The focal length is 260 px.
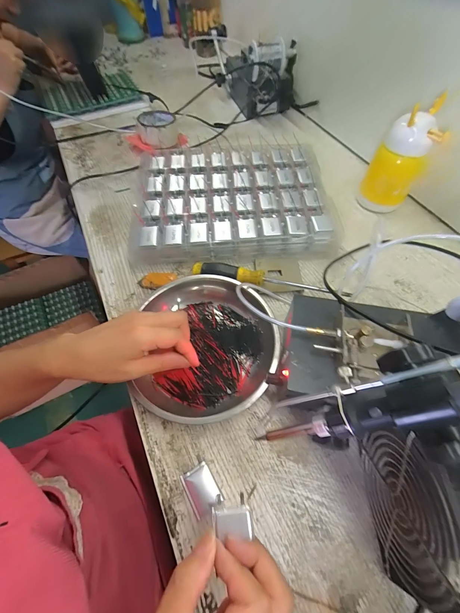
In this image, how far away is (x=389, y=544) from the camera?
0.726ft

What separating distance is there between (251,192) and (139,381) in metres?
0.34

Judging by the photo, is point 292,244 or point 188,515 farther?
point 292,244

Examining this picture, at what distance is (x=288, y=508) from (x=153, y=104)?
0.85m

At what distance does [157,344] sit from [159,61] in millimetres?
1045

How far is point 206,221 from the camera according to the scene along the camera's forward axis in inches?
16.20

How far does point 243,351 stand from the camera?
0.34 meters

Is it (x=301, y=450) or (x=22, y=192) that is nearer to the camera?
(x=301, y=450)

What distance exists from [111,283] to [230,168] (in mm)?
285

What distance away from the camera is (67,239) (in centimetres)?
76.9

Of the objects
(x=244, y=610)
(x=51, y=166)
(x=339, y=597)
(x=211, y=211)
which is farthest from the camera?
(x=51, y=166)

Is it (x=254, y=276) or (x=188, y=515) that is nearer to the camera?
(x=188, y=515)

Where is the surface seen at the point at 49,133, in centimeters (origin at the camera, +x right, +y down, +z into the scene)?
(-44.1, -42.2, 64.0)

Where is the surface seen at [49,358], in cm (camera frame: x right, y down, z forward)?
(-17.4, 5.1, 25.3)

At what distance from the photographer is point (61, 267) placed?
0.88 m

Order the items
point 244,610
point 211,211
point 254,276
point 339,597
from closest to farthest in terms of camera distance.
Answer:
point 244,610
point 339,597
point 254,276
point 211,211

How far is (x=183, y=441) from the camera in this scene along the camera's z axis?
291 millimetres

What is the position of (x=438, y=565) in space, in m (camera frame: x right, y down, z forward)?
(0.136, 0.168, 0.170)

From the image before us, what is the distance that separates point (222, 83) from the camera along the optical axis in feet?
2.09

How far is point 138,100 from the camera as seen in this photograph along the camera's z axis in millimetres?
658

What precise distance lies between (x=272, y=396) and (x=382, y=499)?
13.3 cm

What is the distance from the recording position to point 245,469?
27.7 cm

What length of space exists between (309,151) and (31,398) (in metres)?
0.56
